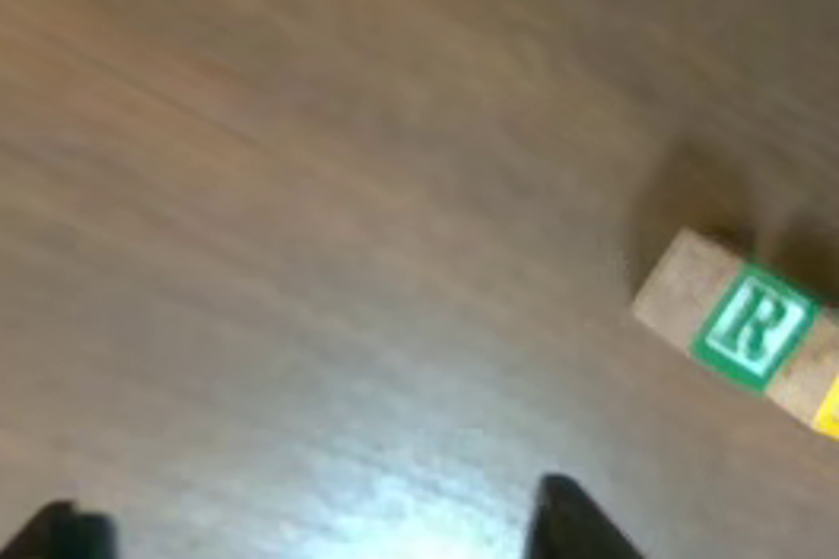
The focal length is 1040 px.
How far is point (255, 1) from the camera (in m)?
0.27
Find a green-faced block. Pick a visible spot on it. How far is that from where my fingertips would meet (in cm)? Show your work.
Where the fingertips would meet: pixel (270, 556), depth ≈ 9.5 cm
Green-faced block: pixel (764, 316), depth ≈ 28.3 cm
Forward = object depth - fingertip depth = 28.3 - 9.5 = 18.8 cm
Right of the fingertips ≈ 13.4 cm
Down from the fingertips ≈ 0.1 cm
Distance = sqrt(forward^2 + right^2 + down^2) = sqrt(18.8^2 + 13.4^2 + 0.1^2) = 23.1 cm
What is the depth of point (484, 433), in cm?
31.3
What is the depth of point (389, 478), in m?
0.31
